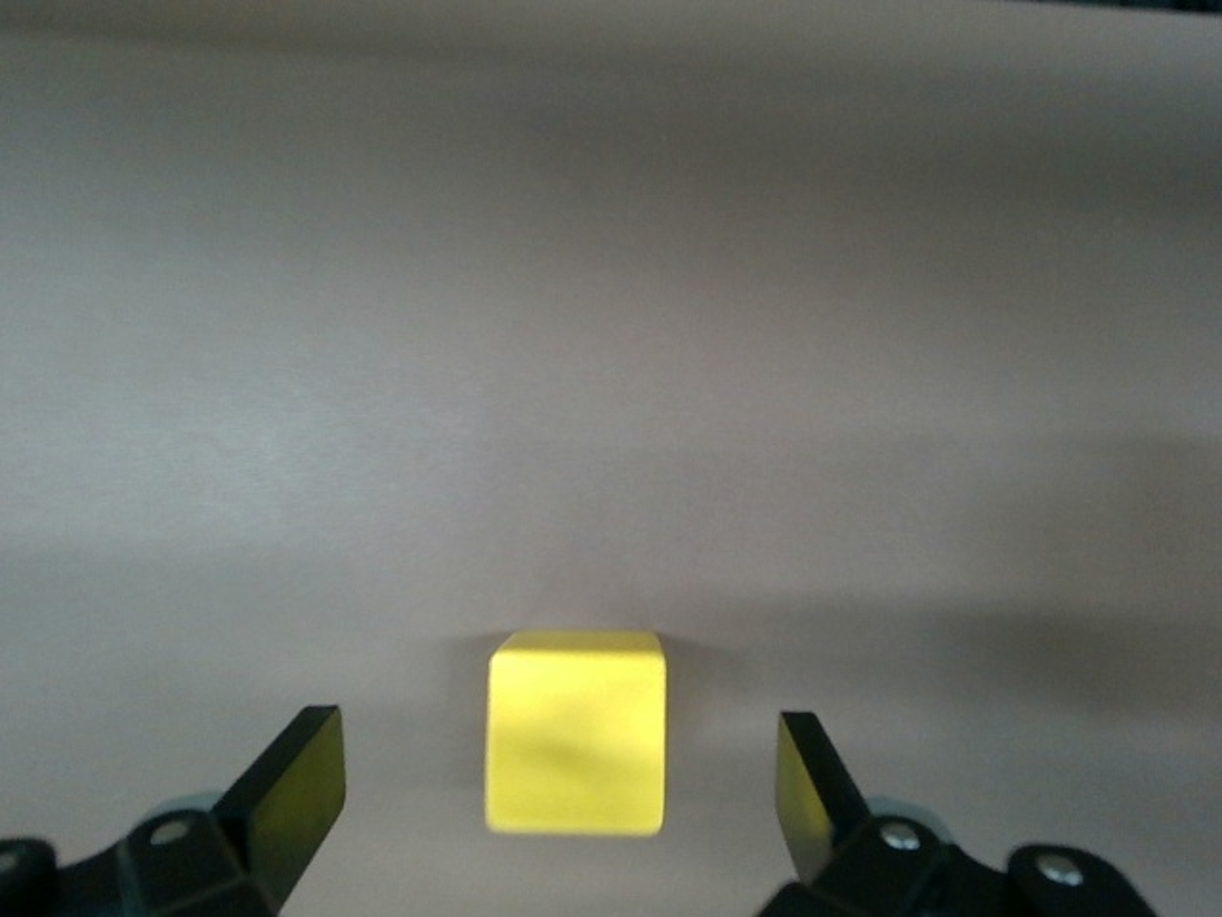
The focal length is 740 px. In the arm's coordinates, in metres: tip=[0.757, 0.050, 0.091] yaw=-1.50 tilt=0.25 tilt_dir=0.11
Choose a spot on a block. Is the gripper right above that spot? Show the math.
Block: at (575, 765)
Spot straight below the gripper: (576, 697)
Error right in the picture ≈ 0.000 m
Error up in the picture ≈ -0.018 m
Picture right, in the arm's axes = (cos(yaw), sin(yaw)) = (cos(-1.50), sin(-1.50)) = (0.071, -0.997)
Picture up, in the arm's axes = (-sin(yaw), cos(yaw)) = (0.997, 0.071)
Move = error right * picture right + error up * picture up = 0.000 * (0.071, -0.997) + (-0.018) * (0.997, 0.071) = (-0.018, -0.001) m
Target = tip + move = (0.757, 0.050) + (-0.018, -0.001) = (0.739, 0.049) m
Length of the move = sqrt((-0.018)^2 + (-0.001)^2) = 0.018 m
Lined up (within 0.02 m)? 0.018 < 0.02, so yes
